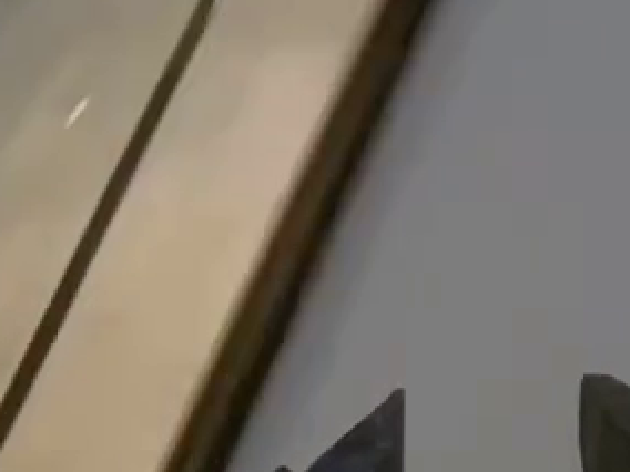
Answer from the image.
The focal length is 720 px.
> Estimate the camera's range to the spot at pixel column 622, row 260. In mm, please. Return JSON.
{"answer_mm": 257}
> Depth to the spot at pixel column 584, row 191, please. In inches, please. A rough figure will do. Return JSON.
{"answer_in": 11}
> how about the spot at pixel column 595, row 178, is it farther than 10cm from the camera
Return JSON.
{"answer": true}
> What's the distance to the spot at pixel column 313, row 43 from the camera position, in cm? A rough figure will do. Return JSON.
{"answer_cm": 164}
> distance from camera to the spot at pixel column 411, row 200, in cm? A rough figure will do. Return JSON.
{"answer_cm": 32}
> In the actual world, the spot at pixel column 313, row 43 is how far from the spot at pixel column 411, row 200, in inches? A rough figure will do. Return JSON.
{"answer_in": 54}
